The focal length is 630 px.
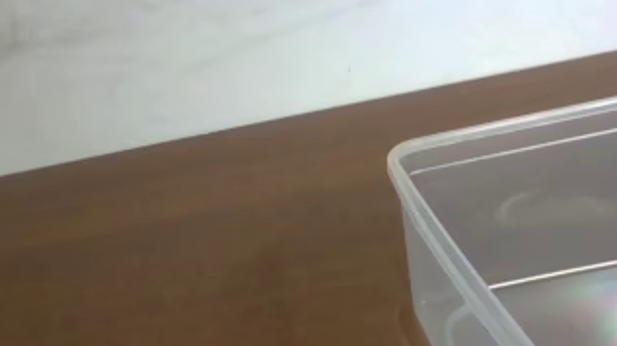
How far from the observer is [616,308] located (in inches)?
13.83

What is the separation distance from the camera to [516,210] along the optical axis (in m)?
0.35

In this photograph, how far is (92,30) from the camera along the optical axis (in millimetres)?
553

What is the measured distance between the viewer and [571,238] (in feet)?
1.20

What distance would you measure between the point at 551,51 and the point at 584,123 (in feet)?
1.15

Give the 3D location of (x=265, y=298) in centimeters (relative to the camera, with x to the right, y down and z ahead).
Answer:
(-2.7, 7.7, 38.2)

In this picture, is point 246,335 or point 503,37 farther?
point 503,37

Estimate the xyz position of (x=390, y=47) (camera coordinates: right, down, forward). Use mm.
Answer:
(72, -114, 619)

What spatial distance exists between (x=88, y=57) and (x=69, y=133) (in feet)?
0.25

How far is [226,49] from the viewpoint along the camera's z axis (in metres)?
0.59

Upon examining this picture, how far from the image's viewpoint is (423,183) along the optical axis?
33.1cm

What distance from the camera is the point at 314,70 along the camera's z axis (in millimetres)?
612

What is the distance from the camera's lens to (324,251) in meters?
0.42

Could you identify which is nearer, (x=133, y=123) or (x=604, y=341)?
(x=604, y=341)

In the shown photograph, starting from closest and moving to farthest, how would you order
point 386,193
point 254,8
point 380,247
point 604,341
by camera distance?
point 604,341 < point 380,247 < point 386,193 < point 254,8

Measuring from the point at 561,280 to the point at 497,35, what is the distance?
12.79 inches

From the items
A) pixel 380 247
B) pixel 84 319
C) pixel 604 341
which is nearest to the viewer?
pixel 604 341

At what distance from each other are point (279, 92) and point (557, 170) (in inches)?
12.59

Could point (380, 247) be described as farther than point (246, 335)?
Yes

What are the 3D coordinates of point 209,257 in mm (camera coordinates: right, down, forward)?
(-69, 58, 427)

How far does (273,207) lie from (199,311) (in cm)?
12.4

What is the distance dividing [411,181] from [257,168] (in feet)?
0.82

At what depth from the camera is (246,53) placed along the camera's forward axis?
0.59m
